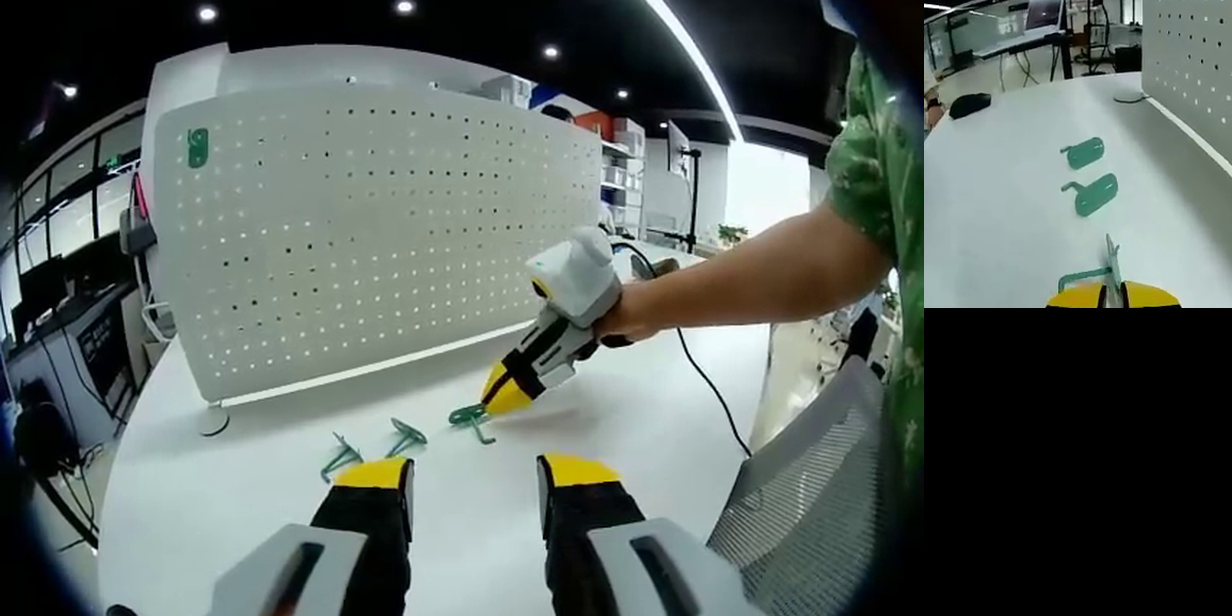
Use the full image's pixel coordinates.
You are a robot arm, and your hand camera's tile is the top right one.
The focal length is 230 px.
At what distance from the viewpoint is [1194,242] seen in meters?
0.142

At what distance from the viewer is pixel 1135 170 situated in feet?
0.722

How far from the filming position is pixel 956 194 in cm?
22.3

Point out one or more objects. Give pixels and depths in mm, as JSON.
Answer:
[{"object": "dark mouse", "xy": [969, 104], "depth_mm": 429}, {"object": "white table", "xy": [971, 267], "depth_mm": 147}, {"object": "green hook", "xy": [1107, 270], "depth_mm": 134}, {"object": "monitor", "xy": [1048, 9], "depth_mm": 651}]

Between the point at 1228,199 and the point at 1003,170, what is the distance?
236 millimetres

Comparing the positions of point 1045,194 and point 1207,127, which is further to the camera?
point 1207,127

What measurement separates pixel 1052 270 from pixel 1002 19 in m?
6.816

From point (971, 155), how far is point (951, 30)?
23.900 feet

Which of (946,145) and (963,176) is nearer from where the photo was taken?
(963,176)

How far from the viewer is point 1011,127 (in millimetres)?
340

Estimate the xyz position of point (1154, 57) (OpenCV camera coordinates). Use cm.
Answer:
(11.4, -15.4, 31.7)

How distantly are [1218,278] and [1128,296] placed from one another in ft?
0.277

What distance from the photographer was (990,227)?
18.0 centimetres

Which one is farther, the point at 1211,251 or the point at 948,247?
the point at 948,247

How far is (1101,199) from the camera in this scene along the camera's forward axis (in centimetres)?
18.3

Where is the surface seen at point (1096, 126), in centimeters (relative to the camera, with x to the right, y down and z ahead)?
(2.4, -3.8, 30.8)

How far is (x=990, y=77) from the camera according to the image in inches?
175.48

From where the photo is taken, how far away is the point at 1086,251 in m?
0.151
